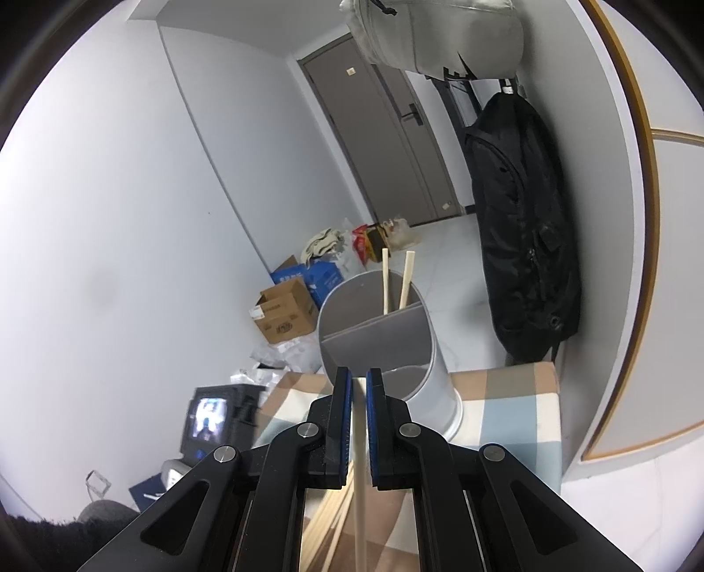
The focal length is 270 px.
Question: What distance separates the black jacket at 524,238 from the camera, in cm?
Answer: 29.7

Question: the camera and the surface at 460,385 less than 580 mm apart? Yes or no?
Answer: Yes.

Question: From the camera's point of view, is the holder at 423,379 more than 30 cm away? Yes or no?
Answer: No.

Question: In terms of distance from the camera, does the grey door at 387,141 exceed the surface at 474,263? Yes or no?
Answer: Yes.

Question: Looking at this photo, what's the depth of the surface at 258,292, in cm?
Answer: 134.8

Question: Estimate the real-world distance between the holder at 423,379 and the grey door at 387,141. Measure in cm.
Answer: 240.5

